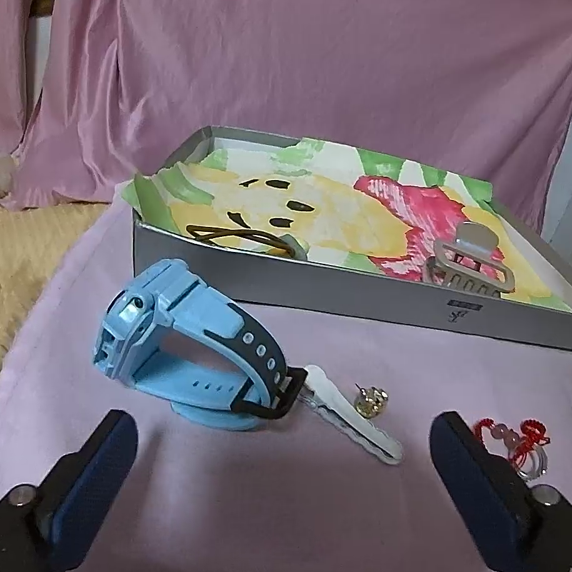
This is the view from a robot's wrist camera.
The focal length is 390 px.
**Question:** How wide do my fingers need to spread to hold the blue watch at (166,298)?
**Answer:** Approximately 6.6 centimeters

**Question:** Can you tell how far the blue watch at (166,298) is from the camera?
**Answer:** Approximately 12.0 centimeters

